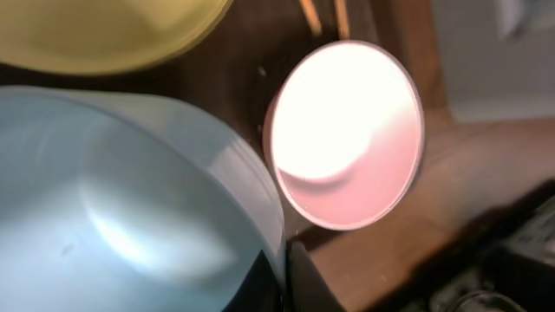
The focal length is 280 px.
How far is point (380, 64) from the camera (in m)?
0.191
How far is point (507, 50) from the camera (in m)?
0.229
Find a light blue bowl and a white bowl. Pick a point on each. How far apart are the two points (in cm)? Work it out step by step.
Light blue bowl: pixel (130, 199), depth ≈ 13.1 cm
White bowl: pixel (347, 134), depth ≈ 23.1 cm
Gap across the image ≈ 13.1 cm
Depth gap = 23.1 - 13.1 = 10.0 cm
Straight-line distance = √(gap across the image² + depth gap²) = √(13.1² + 10.0²) = 16.5 cm
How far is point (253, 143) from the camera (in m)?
0.204
